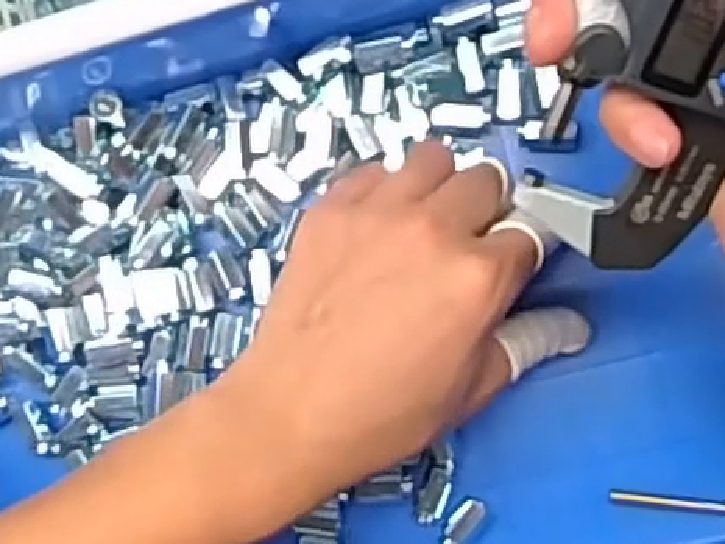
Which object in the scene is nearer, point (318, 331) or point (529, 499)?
point (318, 331)

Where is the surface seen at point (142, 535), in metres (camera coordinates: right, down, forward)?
(-0.067, 0.080, 0.316)

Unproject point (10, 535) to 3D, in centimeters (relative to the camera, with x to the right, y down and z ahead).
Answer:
(-10.8, 8.1, 32.0)

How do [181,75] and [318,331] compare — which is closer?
[318,331]

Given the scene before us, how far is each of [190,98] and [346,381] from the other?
14.3cm

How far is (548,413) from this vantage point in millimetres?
390

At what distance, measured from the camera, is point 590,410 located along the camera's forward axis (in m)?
0.387

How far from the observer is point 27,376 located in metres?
0.414

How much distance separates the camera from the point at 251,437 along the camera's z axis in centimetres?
32.2

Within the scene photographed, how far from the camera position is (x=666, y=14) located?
24.7 cm

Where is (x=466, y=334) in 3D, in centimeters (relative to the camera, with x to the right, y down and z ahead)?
(3.2, 1.9, 32.1)

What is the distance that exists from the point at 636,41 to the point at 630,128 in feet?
0.073

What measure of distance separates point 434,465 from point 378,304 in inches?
3.67

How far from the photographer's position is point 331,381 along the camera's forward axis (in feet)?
1.056

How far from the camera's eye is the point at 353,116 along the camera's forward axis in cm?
39.4

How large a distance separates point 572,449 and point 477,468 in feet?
0.119

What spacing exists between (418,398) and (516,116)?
12.4 centimetres

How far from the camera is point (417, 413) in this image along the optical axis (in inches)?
12.80

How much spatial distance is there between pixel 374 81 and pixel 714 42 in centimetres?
16.8

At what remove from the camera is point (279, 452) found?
1.050 feet

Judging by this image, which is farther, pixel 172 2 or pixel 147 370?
pixel 147 370
